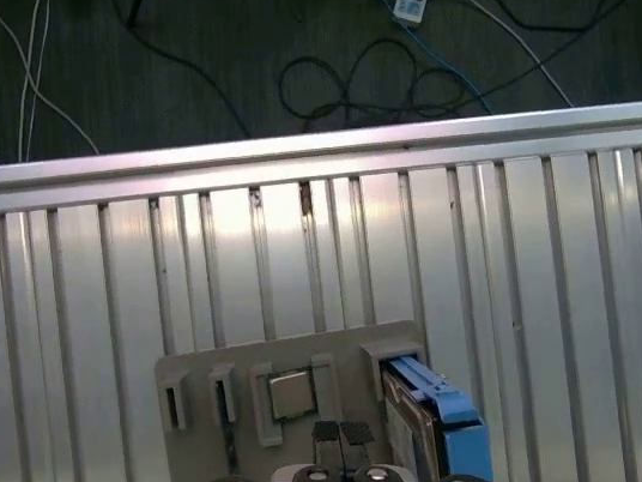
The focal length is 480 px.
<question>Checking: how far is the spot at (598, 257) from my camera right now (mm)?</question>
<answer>392 mm</answer>
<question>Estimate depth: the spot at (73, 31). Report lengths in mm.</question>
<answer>1213 mm</answer>
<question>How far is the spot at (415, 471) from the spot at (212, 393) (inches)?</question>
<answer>5.9 in</answer>
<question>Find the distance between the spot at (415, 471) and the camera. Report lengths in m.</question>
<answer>0.262 m</answer>
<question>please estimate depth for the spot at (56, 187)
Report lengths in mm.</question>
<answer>372 mm</answer>
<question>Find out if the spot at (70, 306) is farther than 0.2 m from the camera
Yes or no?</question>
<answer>Yes</answer>
